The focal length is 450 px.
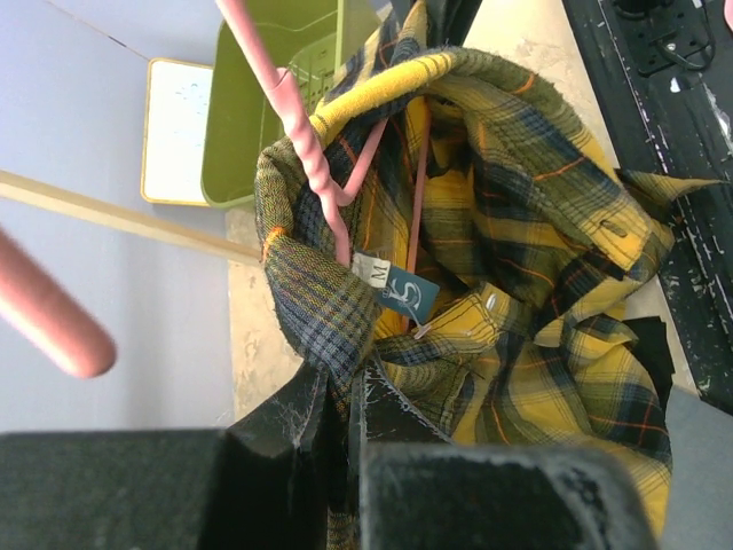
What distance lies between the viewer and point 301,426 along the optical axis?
0.080 metres

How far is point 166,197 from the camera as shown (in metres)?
0.776

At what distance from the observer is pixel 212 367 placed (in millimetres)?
817

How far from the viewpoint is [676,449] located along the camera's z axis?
0.433m

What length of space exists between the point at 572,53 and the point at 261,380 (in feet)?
2.288

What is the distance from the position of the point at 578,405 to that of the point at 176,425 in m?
0.623

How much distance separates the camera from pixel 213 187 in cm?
71.8

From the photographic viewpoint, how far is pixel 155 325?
753mm

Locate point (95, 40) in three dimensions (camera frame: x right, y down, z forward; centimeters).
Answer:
(-50.7, -43.6, 80.6)

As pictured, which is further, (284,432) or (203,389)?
(203,389)

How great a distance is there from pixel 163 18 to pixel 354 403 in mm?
1002

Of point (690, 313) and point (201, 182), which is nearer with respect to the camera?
point (690, 313)

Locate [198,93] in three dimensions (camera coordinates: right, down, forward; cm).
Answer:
(-33.4, -35.7, 85.1)

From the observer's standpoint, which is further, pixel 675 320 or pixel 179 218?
pixel 179 218

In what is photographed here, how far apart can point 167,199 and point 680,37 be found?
0.774m

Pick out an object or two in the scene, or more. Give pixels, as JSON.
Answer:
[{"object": "thin pink wire hanger", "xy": [328, 183]}]

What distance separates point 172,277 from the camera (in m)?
0.803

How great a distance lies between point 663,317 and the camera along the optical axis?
472mm
